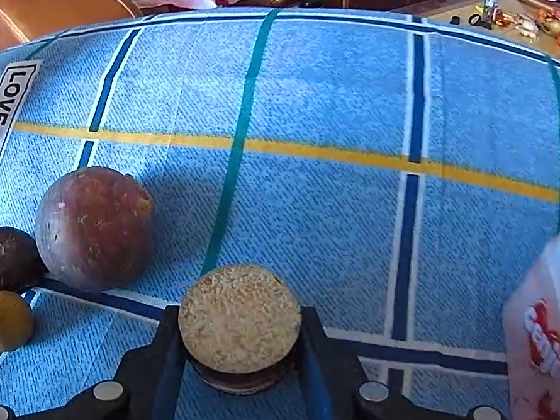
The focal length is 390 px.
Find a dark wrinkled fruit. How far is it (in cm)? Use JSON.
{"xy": [94, 219], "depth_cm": 13.2}
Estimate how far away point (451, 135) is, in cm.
15.0
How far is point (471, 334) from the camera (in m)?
0.12
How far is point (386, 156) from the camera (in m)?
0.16
